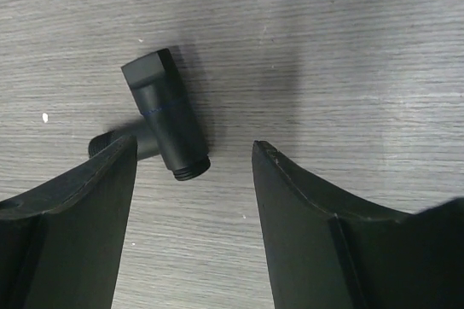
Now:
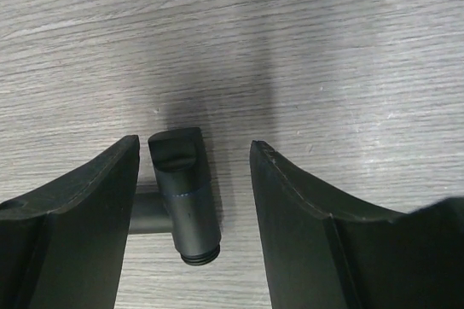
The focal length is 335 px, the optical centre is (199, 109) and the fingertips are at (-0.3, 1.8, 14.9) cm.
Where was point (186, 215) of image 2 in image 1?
[166, 132]
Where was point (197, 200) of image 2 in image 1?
[172, 113]
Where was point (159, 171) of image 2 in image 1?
[135, 92]
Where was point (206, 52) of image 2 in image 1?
out of view
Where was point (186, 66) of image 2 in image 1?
out of view
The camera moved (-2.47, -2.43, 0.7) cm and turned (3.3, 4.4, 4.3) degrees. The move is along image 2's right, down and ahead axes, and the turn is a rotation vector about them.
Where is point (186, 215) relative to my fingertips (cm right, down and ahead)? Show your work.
Same point in image 1: (166, 132)
Lens distortion: small
Corrected for the turn = (166, 132) rotated by (-3.3, -4.4, -4.3) degrees = (142, 155)
Shift in y = 155 - 215 = -60 px
Pixels from centre = 155 - 109 = 46 px
Depth = (focal length * move down - pixels from centre * move ahead) / shift = (335 * (-2.43) - 46 * 0.7) / (-60) = (-814.05 - 32.2) / (-60) = -846.25 / (-60) = 14.1 cm
Right of the camera = (x - centre x) * depth / focal length = (186 - 199) * 14.1 / 335 = -0.5 cm
Down from the camera = (y - centre y) * depth / focal length = (215 - 109) * 14.1 / 335 = 4.5 cm
From the fingertips = (right, down, depth) - fingertips = (-0.5, 4.5, 14.1) - (-0.3, 1.8, 14.9) = (-0.2, 2.7, -0.8) cm
Between the fingers? maybe
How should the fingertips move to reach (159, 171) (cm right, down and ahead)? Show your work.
Same point in image 1: (135, 92)
Lens distortion: small
Corrected for the turn = (135, 92) rotated by (-3.3, -4.4, -4.3) degrees = (108, 117)
Shift in y = 117 - 171 = -54 px
Pixels from centre = 117 - 109 = 8 px
Depth = (focal length * move down - pixels from centre * move ahead) / shift = (335 * (-2.43) - 8 * 0.7) / (-54) = (-814.05 - 5.6) / (-54) = -819.65 / (-54) = 15.2 cm
Right of the camera = (x - centre x) * depth / focal length = (159 - 199) * 15.2 / 335 = -1.8 cm
Down from the camera = (y - centre y) * depth / focal length = (171 - 109) * 15.2 / 335 = 2.8 cm
From the fingertips = (right, down, depth) - fingertips = (-1.8, 2.8, 15.2) - (-0.3, 1.8, 14.9) = (-1.5, 1.0, 0.3) cm
Between the fingers? yes
